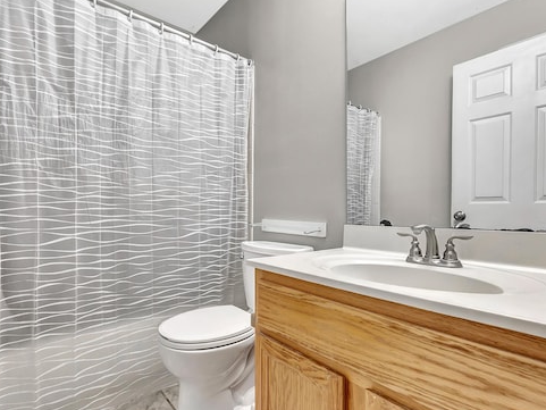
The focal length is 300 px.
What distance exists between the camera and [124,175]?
140 centimetres

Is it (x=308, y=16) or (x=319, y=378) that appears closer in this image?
(x=319, y=378)

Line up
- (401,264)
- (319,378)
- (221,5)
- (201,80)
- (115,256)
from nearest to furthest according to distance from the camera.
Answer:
1. (319,378)
2. (401,264)
3. (115,256)
4. (201,80)
5. (221,5)

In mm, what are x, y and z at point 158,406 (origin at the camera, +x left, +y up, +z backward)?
(567, -989, -1439)

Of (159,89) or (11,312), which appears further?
(159,89)

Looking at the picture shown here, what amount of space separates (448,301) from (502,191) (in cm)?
59

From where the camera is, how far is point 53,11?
47.7 inches

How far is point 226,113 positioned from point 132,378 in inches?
58.8

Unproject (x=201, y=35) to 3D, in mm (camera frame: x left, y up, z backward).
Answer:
(556, 1294, -2342)

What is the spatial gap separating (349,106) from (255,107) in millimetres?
688

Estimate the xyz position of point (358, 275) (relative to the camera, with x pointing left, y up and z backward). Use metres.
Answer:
(-0.28, -0.24, -1.03)

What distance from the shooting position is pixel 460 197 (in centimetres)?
104

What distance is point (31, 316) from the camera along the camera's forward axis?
1.14 meters

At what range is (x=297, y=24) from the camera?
5.18ft

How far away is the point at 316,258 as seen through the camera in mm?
1056

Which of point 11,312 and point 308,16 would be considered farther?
point 308,16

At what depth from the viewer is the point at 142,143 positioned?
1.46m

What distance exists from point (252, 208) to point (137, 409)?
120 centimetres

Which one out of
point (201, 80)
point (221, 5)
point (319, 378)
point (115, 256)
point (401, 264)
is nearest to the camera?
point (319, 378)

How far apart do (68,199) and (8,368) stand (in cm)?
68

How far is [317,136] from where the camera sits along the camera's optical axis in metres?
1.49

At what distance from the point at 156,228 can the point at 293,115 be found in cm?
92

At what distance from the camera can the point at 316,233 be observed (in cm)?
147
